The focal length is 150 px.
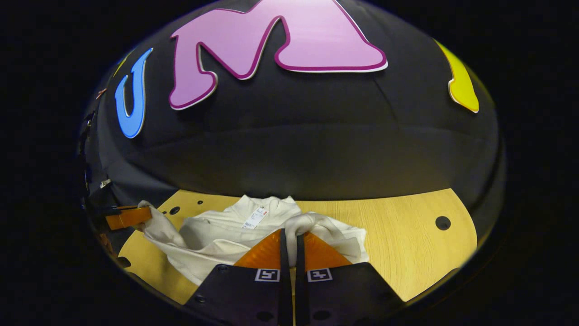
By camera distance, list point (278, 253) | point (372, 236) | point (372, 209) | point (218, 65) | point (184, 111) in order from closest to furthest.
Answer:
1. point (278, 253)
2. point (218, 65)
3. point (184, 111)
4. point (372, 236)
5. point (372, 209)

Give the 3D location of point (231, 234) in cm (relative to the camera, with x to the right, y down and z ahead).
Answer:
(-14.0, 18.2, 29.3)

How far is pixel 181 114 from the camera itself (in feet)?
0.678

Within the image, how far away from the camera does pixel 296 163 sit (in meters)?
0.279

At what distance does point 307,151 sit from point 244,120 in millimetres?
124

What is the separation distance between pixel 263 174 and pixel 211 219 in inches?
8.54

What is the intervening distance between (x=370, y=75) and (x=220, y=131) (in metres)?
0.265

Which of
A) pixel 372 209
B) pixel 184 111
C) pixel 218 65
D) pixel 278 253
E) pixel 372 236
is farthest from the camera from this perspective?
pixel 372 209

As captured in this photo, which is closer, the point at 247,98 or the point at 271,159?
the point at 247,98

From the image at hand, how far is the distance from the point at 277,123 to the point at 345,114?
10.5 centimetres

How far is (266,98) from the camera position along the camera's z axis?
18.6 centimetres

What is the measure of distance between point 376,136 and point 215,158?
32.6cm

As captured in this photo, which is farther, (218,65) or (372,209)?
(372,209)

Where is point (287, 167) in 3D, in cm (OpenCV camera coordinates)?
(-0.6, 0.2, 29.2)

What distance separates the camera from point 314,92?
0.568 feet

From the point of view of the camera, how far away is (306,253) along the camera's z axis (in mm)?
91

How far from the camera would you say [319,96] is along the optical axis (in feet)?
0.578

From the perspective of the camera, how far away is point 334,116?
0.643ft

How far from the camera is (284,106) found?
7.65 inches

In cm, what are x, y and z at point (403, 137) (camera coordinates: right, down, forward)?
(20.3, -5.9, 19.7)

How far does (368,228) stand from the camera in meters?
0.262

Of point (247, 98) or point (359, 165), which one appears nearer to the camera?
point (247, 98)

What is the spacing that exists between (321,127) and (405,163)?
204mm
